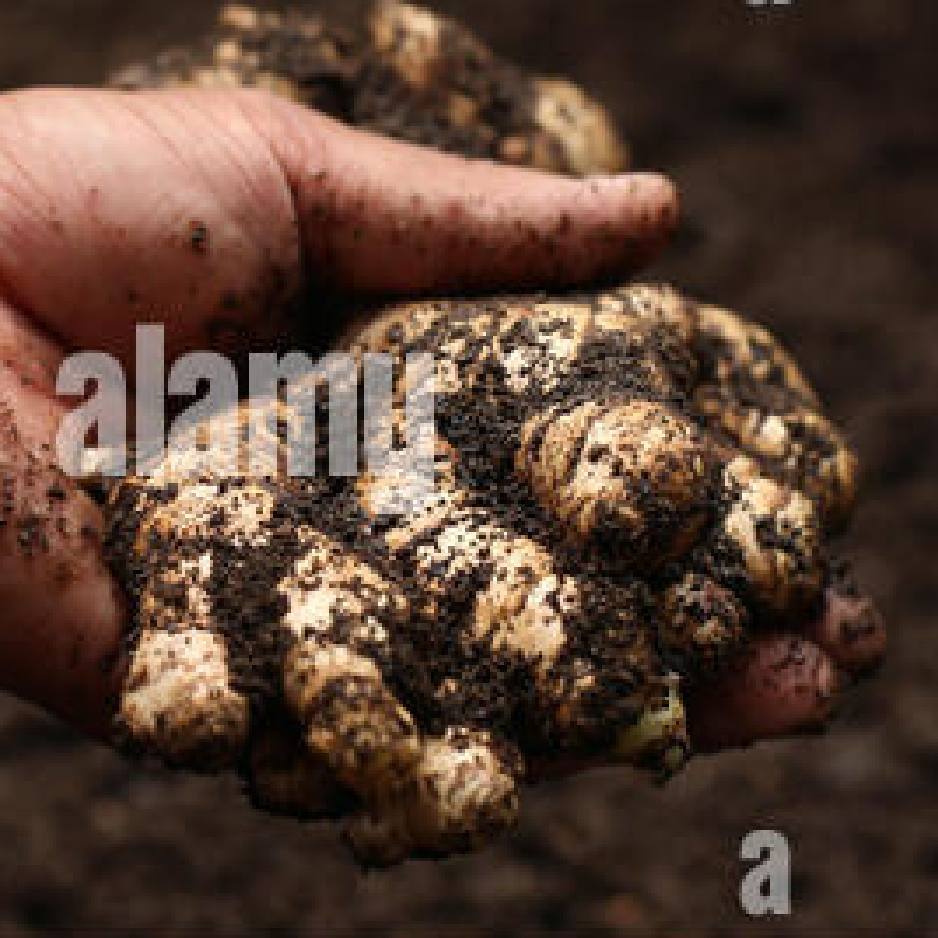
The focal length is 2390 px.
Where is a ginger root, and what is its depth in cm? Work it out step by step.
Location: (512, 516)
Endpoints: (365, 859), (589, 103)
Size in the image = sqrt((589 - 365)^2 + (859 - 103)^2) = 788 px
Real size ≈ 11.5 cm
Depth = focal length * real size / size in the image = 2390 * 11.5 / 788 = 34.9 cm
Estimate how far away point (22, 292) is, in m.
0.401
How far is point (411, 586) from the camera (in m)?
0.350
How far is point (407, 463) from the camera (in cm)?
36.5
